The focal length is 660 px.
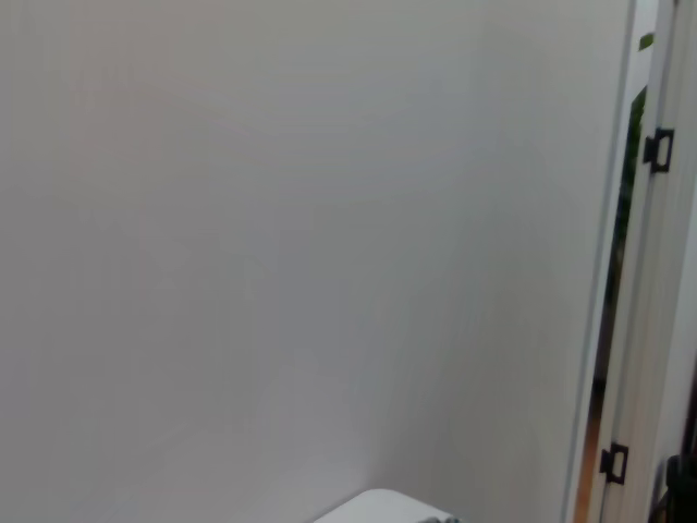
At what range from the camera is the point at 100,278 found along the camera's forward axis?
1.331 ft

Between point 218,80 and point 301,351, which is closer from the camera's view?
point 218,80

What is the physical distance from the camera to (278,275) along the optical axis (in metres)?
0.532

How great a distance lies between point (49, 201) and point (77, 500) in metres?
0.187

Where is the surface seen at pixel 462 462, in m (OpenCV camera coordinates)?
(0.156, 0.256, 0.860)

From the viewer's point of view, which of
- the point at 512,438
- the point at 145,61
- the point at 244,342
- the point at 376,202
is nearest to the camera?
the point at 145,61

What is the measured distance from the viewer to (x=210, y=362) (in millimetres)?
489

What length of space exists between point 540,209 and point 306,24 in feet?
1.792

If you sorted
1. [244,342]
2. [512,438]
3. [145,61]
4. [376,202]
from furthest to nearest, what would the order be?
1. [512,438]
2. [376,202]
3. [244,342]
4. [145,61]

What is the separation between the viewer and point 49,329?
0.384m

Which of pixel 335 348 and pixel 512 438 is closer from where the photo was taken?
pixel 335 348

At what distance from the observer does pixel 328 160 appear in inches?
21.98

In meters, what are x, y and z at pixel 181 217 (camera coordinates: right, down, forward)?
(-0.107, -0.032, 0.447)

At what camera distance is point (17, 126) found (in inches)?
13.95

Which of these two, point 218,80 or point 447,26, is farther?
point 447,26

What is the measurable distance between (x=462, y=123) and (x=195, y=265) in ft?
1.275

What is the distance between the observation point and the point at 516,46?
2.646 feet

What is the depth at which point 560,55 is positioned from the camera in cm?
91.7

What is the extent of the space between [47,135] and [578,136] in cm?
84.9

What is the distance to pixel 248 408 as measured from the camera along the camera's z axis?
52.9 centimetres

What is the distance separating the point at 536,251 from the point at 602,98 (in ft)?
1.040

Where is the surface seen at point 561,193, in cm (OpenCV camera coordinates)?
(33.1, -10.7, 100.3)

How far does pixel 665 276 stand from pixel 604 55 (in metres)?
0.841
